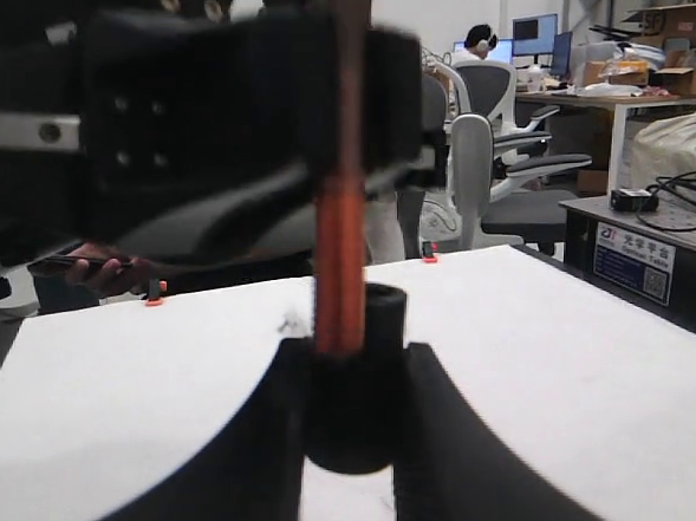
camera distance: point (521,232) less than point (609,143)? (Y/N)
Y.
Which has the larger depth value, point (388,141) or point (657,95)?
point (657,95)
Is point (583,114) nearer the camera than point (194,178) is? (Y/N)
N.
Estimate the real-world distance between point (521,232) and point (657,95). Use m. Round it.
1.7
